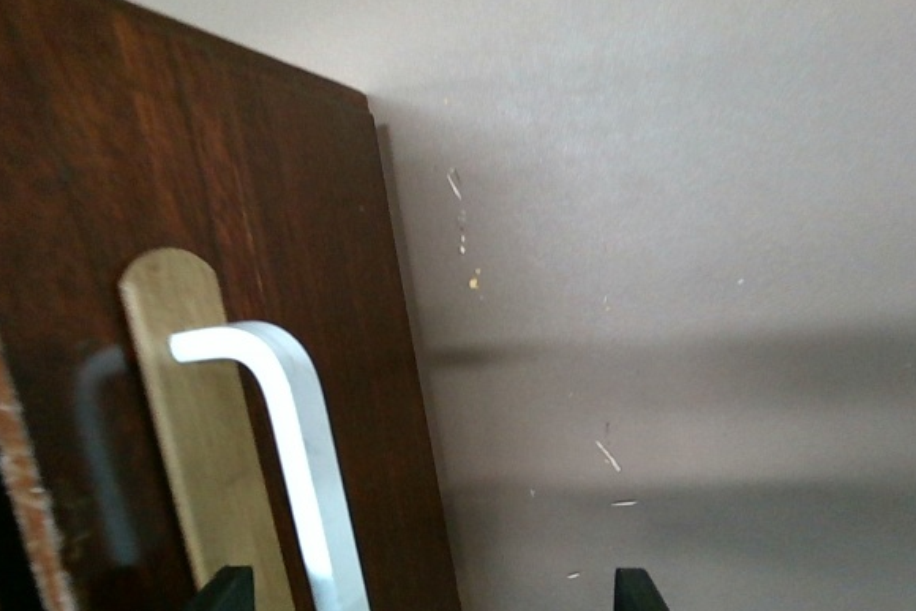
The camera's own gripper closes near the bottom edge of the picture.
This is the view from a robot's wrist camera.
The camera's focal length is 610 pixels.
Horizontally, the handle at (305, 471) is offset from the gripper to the left.
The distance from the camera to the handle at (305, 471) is 14.3 centimetres.
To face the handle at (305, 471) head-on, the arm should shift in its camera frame up.
